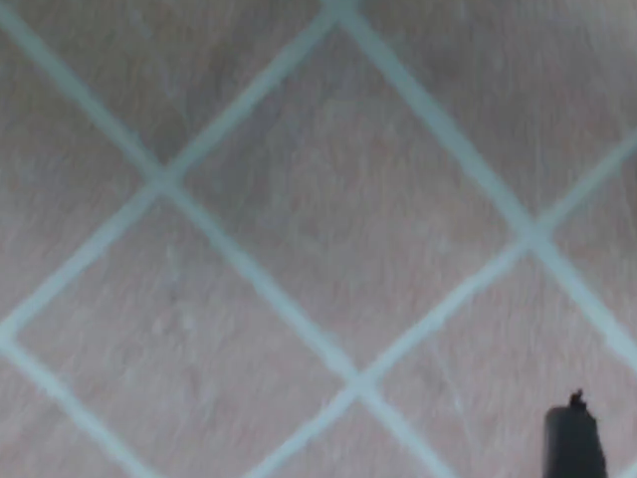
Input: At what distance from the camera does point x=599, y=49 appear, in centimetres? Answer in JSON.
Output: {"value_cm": 15.1}
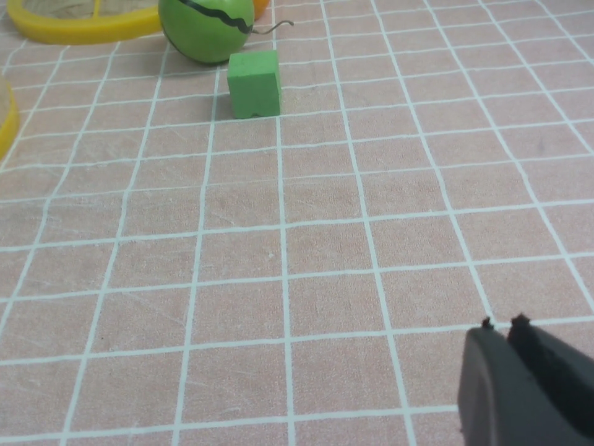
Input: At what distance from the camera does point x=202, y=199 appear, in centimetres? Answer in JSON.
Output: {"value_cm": 35.3}
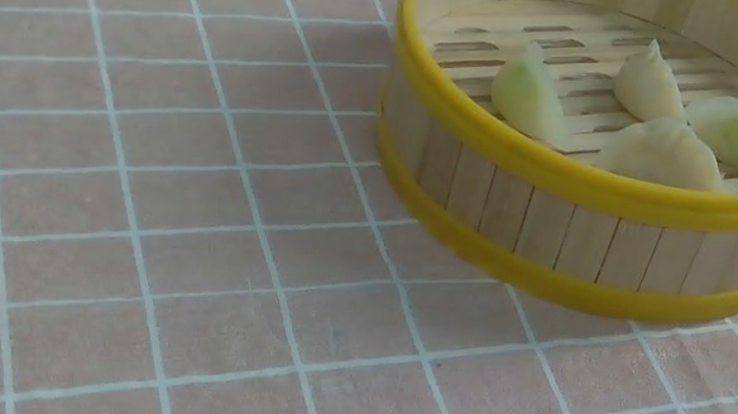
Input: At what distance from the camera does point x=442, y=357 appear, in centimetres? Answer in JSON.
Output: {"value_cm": 45.7}
